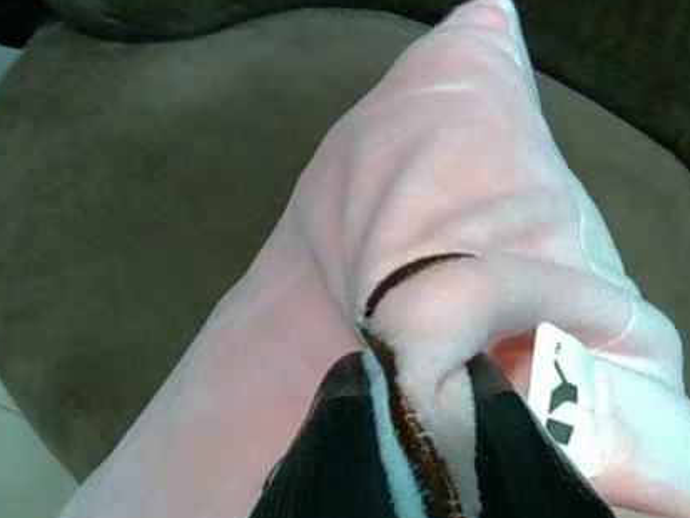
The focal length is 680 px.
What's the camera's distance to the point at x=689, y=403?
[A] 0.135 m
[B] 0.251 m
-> A
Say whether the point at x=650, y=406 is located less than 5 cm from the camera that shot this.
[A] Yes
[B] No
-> B
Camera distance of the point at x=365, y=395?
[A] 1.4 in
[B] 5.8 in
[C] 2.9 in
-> C
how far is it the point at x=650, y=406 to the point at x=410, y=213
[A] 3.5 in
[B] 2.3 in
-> B
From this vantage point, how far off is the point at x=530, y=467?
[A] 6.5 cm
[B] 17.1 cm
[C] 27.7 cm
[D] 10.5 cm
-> A
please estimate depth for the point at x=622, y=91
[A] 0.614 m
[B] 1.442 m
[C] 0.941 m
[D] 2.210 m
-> A
